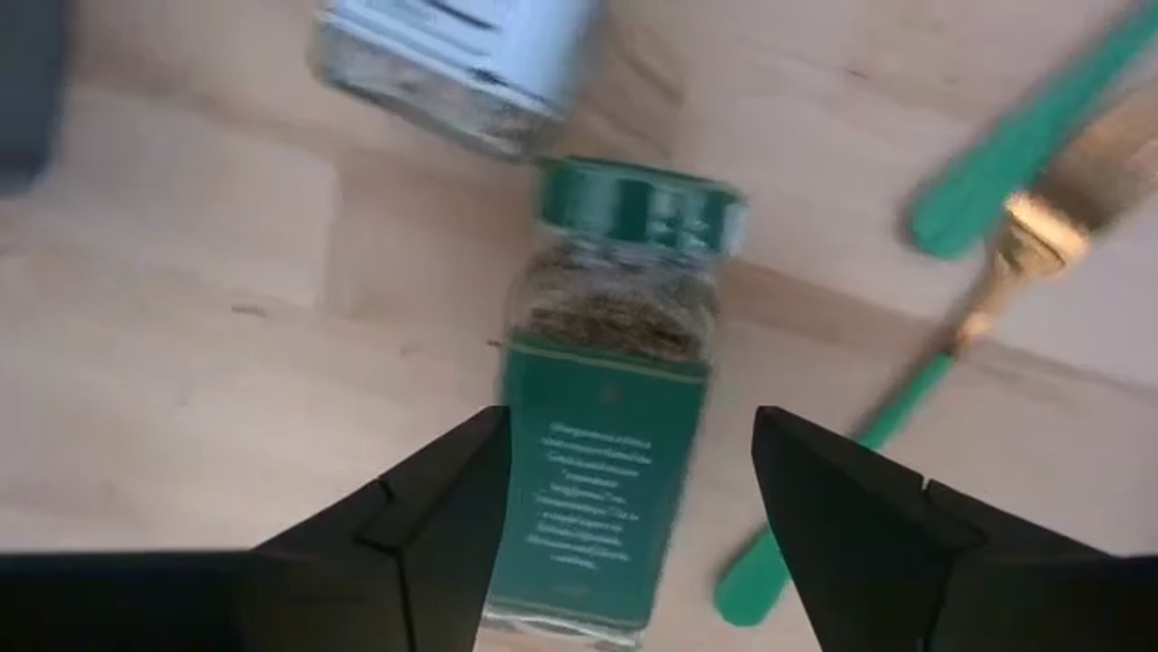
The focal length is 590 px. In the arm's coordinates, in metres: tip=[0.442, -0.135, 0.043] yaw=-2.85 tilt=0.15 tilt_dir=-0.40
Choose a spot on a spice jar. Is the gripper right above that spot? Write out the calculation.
Spice jar: at (607, 379)
Where the gripper would land: (638, 427)
Error right in the picture ≈ -0.005 m
Error up in the picture ≈ 0.010 m
Picture right, in the arm's axes = (cos(yaw), sin(yaw)) = (cos(-2.85), sin(-2.85)) = (-0.958, -0.287)
Picture up, in the arm's axes = (-sin(yaw), cos(yaw)) = (0.287, -0.958)
Move = error right × picture right + error up × picture up = -0.005 × (-0.958, -0.287) + 0.010 × (0.287, -0.958) = (0.008, -0.008) m
Target = tip + move = (0.442, -0.135) + (0.008, -0.008) = (0.450, -0.143) m
Distance to move = √(0.008² + (-0.008)²) = 0.011 m
Lined up (within 0.02 m)? 0.011 < 0.02, so yes
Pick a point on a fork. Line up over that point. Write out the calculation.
Fork: at (987, 310)
Where the gripper would land: (638, 427)
Error right in the picture ≈ 0.084 m
Error up in the picture ≈ 0.016 m
Picture right, in the arm's axes = (cos(yaw), sin(yaw)) = (cos(-2.85), sin(-2.85)) = (-0.958, -0.287)
Picture up, in the arm's axes = (-sin(yaw), cos(yaw)) = (0.287, -0.958)
Move = error right × picture right + error up × picture up = 0.084 × (-0.958, -0.287) + 0.016 × (0.287, -0.958) = (-0.076, -0.039) m
Target = tip + move = (0.442, -0.135) + (-0.076, -0.039) = (0.366, -0.174) m
Distance to move = √((-0.076)² + (-0.039)²) = 0.085 m
Lined up before the move (within 0.02 m)? 0.085 ≥ 0.02, so no
